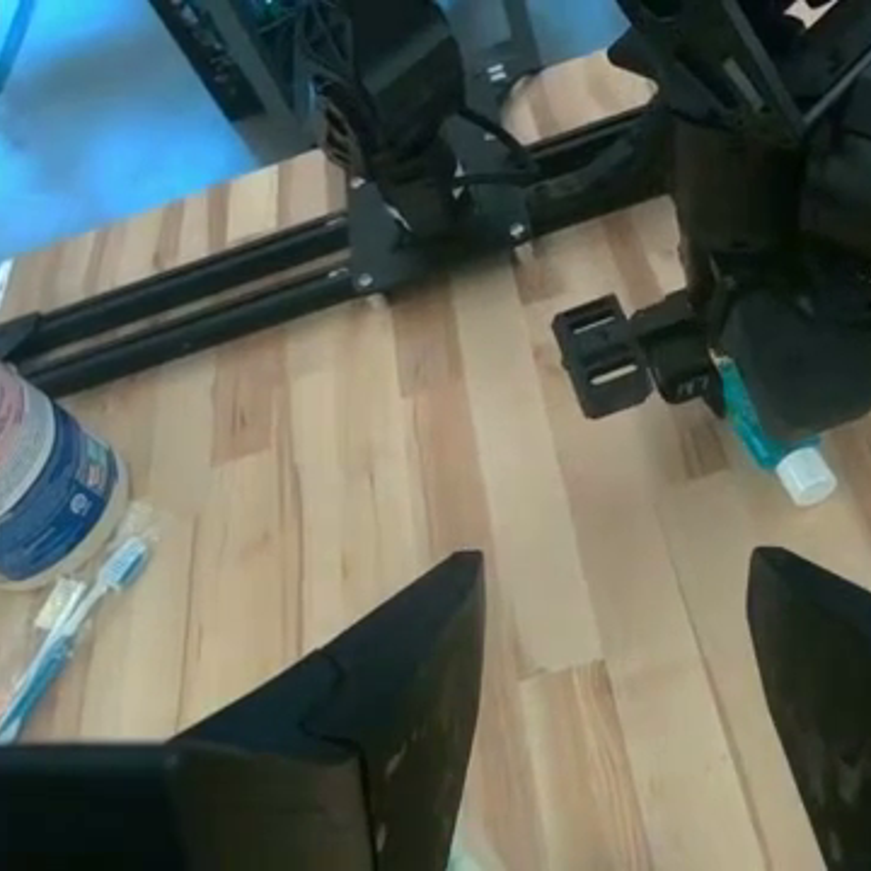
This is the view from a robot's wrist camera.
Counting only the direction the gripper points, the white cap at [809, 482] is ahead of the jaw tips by 25.4 centimetres.
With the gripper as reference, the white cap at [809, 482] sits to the right.
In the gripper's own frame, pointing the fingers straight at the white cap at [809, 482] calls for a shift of 11.3 centimetres right and 9.2 centimetres down.
